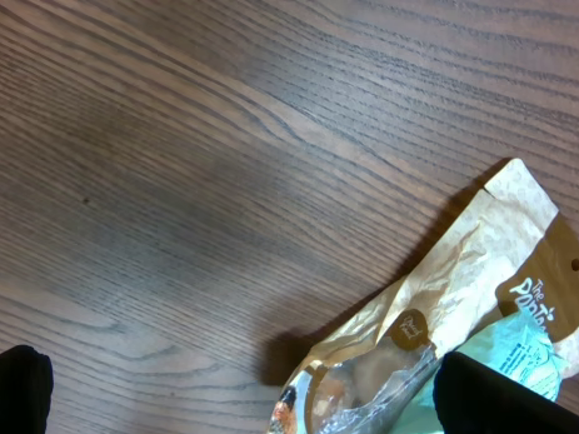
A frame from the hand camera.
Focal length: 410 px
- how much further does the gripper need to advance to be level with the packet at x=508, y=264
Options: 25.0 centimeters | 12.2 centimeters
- 12.2 centimeters
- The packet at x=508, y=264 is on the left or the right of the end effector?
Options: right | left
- right
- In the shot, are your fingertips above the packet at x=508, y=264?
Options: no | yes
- no
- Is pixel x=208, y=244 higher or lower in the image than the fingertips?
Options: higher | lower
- higher
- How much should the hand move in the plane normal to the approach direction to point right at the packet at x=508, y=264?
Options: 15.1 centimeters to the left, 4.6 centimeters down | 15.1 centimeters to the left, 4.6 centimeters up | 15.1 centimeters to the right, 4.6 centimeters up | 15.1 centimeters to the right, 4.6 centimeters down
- 15.1 centimeters to the right, 4.6 centimeters down
